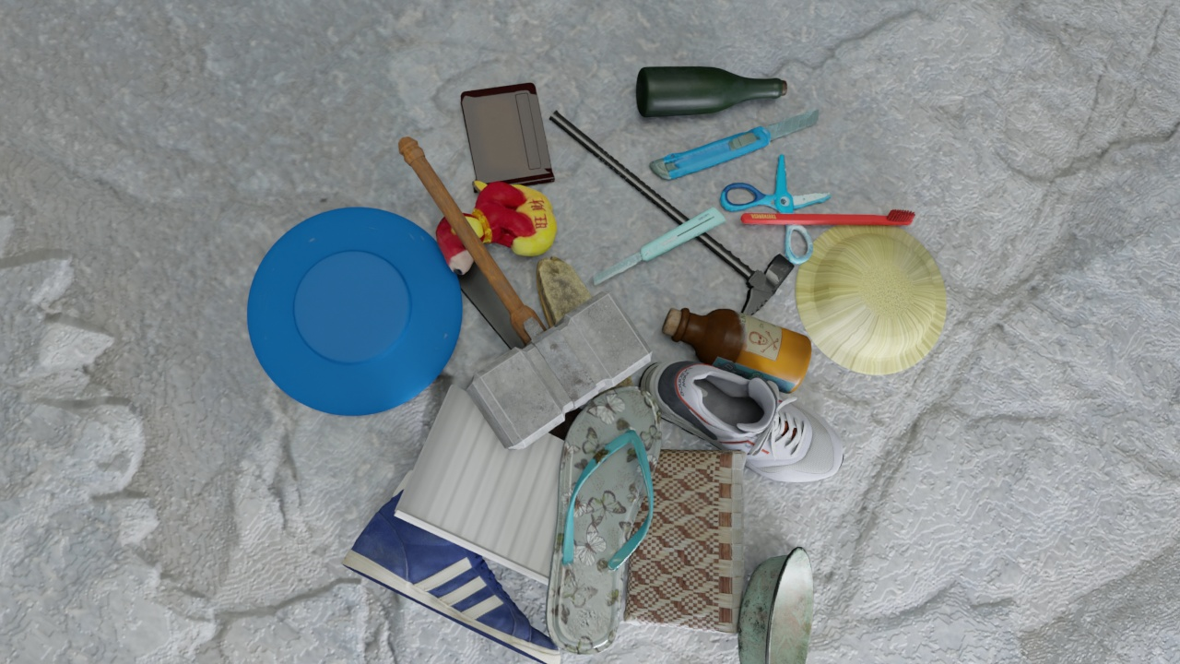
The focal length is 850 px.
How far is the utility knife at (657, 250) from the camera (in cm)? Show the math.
Edges: (593, 284), (721, 213)
True size parallel to the image plane ~ 16.3 cm
Apparent size = sqrt((721 - 593)**2 + (284 - 213)**2) = 146 px
Distance = focal length * true size / apparent size = 850 * 16.3 / 146 = 94.9 cm
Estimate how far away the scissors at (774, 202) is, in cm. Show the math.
Edges: (724, 188), (809, 258)
True size parallel to the image plane ~ 12.8 cm
Apparent size = sqrt((809 - 724)**2 + (258 - 188)**2) = 110 px
Distance = focal length * true size / apparent size = 850 * 12.8 / 110 = 98.9 cm
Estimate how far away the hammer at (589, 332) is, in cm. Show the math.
Edges: (400, 139), (582, 408)
True size parallel to the image plane ~ 31.9 cm
Apparent size = sqrt((582 - 400)**2 + (408 - 139)**2) = 325 px
Distance = focal length * true size / apparent size = 850 * 31.9 / 325 = 83.4 cm
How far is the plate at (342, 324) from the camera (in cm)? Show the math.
Edges: (247, 310), (462, 310)
True size parallel to the image plane ~ 22.6 cm
Apparent size = 462 - 247 = 215 px
Distance = focal length * true size / apparent size = 850 * 22.6 / 215 = 89.3 cm
